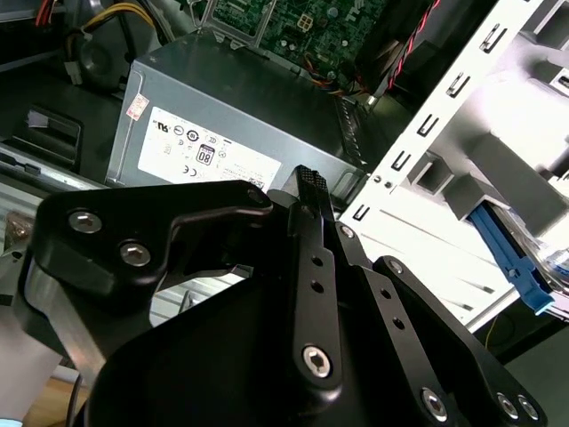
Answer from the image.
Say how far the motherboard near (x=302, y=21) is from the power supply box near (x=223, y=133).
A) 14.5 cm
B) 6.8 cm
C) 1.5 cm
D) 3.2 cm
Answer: A) 14.5 cm
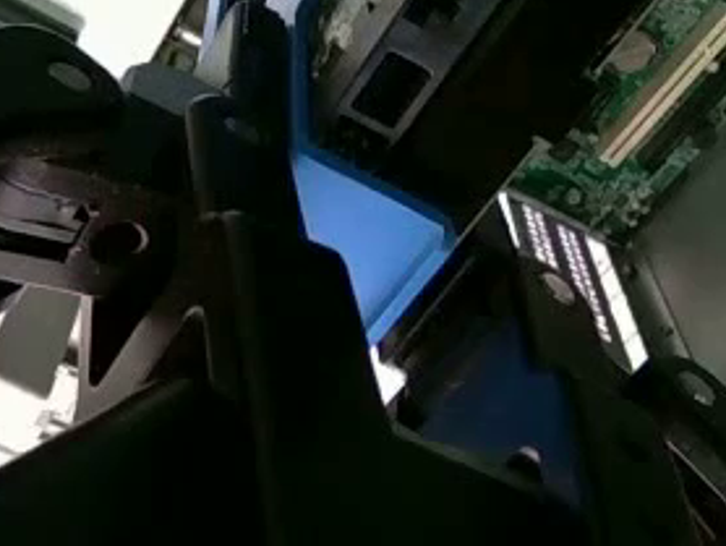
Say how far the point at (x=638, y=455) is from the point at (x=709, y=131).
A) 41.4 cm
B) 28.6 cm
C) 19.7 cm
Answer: A) 41.4 cm
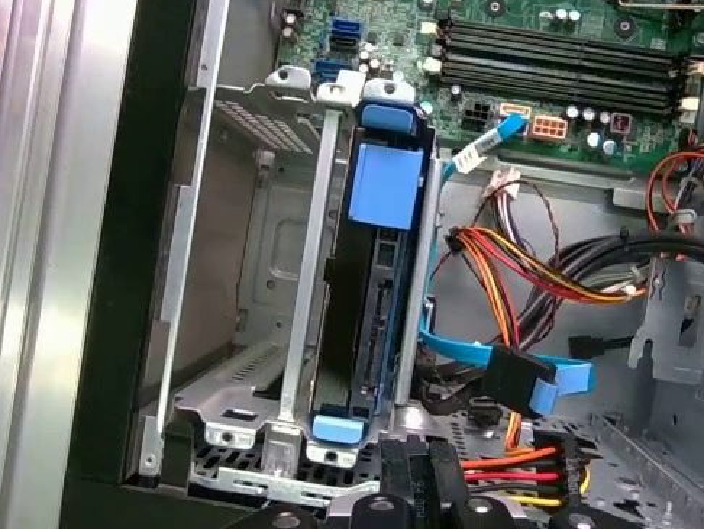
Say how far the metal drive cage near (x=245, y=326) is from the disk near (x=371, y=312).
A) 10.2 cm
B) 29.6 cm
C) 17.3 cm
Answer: C) 17.3 cm
